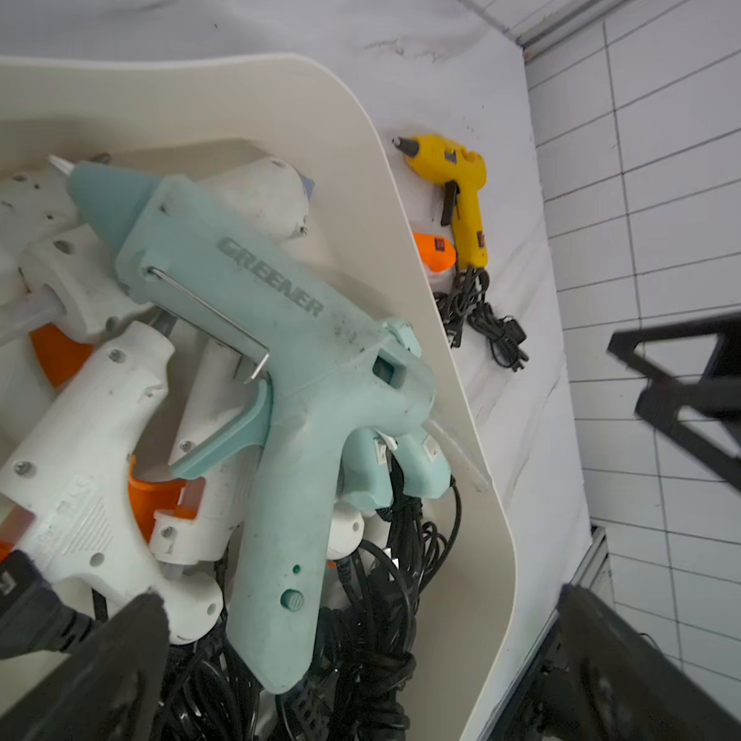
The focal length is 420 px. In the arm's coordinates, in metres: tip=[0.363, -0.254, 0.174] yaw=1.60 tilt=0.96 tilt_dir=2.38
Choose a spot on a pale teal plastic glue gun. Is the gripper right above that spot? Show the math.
Pale teal plastic glue gun: at (194, 263)
Where the gripper would land: (176, 536)
Error right in the image: about -0.013 m (measured in the arm's xy plane; from this camera angle, the point appears right of the landing spot)
Error up in the image: about 0.090 m
Image right, in the arm's axes = (cos(yaw), sin(yaw)) = (cos(1.60), sin(1.60)) = (-0.029, 1.000)
Image up, in the arm's axes = (-sin(yaw), cos(yaw)) = (-1.000, -0.029)
Move = error right * image right + error up * image up = -0.013 * (-0.029, 1.000) + 0.090 * (-1.000, -0.029) = (-0.090, -0.016) m
Target = tip + move = (0.363, -0.254) + (-0.090, -0.016) = (0.273, -0.270) m
Distance to move = sqrt((-0.090)^2 + (-0.016)^2) = 0.091 m
Lined up (within 0.02 m)? 0.091 >= 0.02, so no
